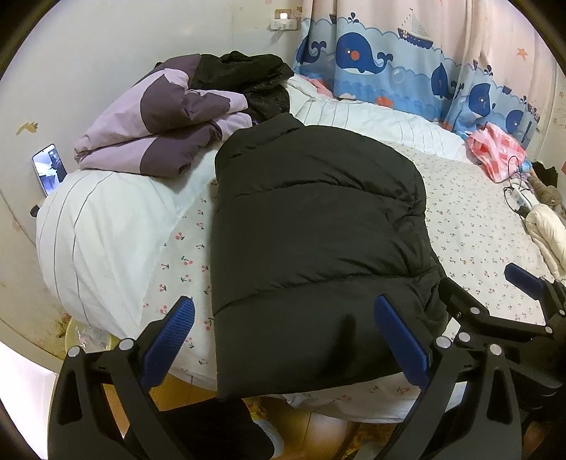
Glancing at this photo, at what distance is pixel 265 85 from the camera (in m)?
0.64

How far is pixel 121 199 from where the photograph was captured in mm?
262

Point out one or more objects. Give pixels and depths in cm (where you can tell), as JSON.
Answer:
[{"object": "phone", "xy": [48, 170]}, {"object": "cherry-print bed sheet", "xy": [477, 240]}, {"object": "black puffer jacket", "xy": [311, 248], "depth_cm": 16.3}, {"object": "folded purple jacket", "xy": [160, 127], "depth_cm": 27.7}, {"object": "black garment", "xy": [254, 77], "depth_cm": 59.2}, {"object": "white striped quilt", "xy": [95, 226]}]

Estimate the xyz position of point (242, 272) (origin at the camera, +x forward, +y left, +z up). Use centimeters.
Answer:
(16.5, 3.2, -2.8)

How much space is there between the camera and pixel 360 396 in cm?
20.6

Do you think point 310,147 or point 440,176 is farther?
point 440,176

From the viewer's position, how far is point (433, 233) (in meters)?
0.39

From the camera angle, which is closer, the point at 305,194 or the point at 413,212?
the point at 305,194

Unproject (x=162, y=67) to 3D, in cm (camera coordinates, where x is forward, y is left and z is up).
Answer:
(32.3, 27.6, 38.4)

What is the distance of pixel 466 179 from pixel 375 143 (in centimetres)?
59.6

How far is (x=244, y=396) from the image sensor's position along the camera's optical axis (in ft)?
0.41

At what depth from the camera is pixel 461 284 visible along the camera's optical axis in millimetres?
293

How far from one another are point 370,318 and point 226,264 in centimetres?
12.0

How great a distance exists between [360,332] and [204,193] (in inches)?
14.05

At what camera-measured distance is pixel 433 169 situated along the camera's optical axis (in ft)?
1.88

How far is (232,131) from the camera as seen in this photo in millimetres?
442

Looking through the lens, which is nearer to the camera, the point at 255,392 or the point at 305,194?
the point at 255,392

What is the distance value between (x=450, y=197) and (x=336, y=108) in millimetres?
592
